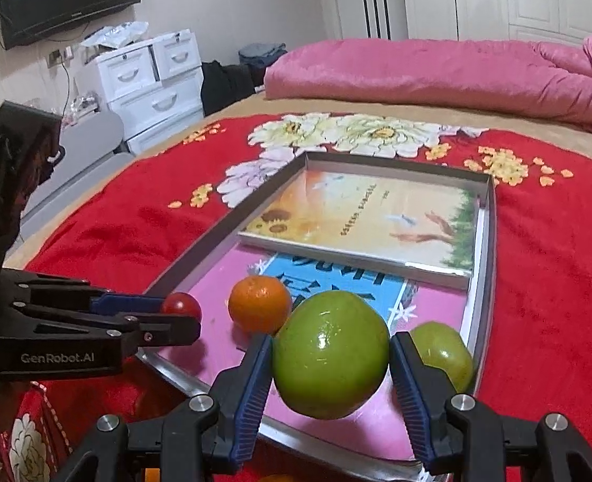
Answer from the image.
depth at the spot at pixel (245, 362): 9.9 cm
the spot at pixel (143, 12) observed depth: 136.4 cm
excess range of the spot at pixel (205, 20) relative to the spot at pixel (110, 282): 145.7 cm
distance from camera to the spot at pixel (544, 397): 12.9 cm
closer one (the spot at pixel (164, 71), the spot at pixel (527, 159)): The spot at pixel (527, 159)
